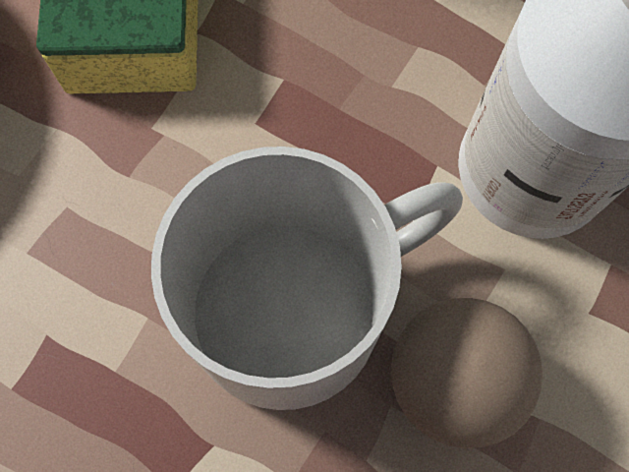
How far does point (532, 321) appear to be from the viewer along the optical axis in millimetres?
326

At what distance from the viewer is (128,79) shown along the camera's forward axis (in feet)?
1.129

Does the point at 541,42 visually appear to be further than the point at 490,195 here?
No

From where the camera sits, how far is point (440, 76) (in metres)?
0.362

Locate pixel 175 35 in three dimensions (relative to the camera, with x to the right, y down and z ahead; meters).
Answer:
(-0.059, -0.085, 0.321)

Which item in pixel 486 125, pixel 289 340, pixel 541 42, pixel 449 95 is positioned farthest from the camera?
pixel 449 95

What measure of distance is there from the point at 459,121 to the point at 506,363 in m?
0.133

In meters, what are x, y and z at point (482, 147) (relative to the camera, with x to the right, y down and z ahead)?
(0.068, -0.036, 0.306)

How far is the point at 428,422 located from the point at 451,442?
0.042 feet

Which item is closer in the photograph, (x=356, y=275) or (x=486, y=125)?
(x=486, y=125)

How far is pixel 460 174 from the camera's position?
13.60 inches

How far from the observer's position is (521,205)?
0.308 metres

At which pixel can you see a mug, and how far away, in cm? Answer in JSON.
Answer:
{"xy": [286, 270], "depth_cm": 32.8}

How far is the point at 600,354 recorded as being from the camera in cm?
32.2

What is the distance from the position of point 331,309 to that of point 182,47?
0.128 meters

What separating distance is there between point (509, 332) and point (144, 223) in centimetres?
16.5

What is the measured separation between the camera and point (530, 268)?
33.3 centimetres

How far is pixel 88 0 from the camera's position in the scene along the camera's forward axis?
326 mm
